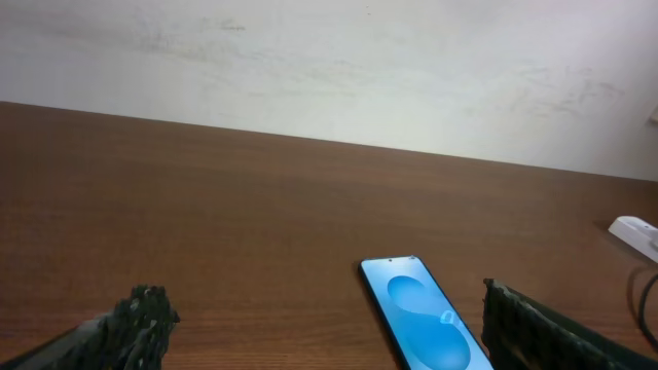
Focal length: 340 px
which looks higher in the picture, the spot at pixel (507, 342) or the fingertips The fingertips.
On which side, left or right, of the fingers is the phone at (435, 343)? Right.
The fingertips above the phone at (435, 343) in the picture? Yes.
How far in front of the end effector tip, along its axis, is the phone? 0.13 m.
